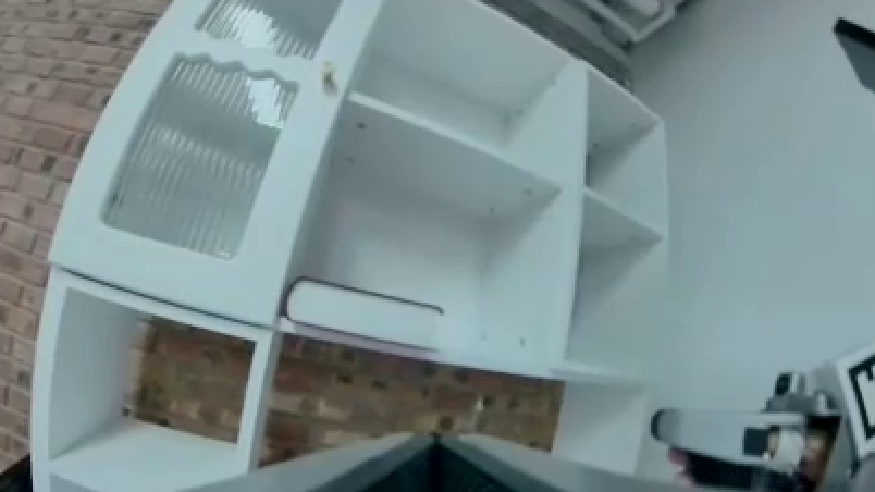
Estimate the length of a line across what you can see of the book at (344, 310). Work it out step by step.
Actual size ≈ 17.0 cm
Opposite edges: (289, 298), (437, 331)
Apparent size = √((437 - 289)² + (331 - 298)²) = 152 px
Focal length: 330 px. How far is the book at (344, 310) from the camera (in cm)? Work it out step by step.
Depth = focal length · actual size / apparent size = 330 · 17.0 / 152 = 36.9 cm
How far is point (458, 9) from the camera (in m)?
0.54
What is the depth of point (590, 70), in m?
0.60
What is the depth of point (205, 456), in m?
0.43
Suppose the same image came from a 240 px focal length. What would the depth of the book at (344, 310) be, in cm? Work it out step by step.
Depth = focal length · actual size / apparent size = 240 · 17.0 / 152 = 26.8 cm
